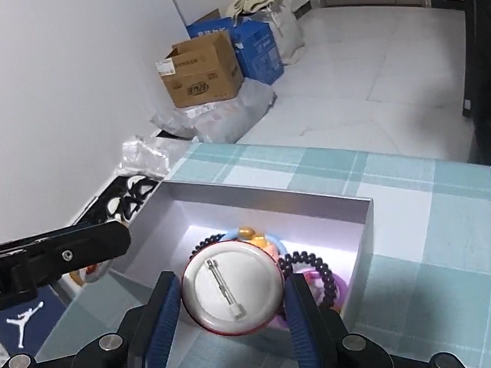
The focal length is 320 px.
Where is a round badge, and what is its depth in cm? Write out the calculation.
Location: (232, 282)
Endpoints: (182, 288), (282, 288)
Apparent size = 282 − 182 = 100 px
Physical size ≈ 3.8 cm
Depth = focal length × physical size / apparent size = 320 × 3.8 / 100 = 12.2 cm
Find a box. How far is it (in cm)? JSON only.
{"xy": [201, 71], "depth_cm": 107.7}
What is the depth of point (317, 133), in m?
1.041
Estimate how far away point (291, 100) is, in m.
1.239
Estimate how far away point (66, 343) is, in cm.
25.7
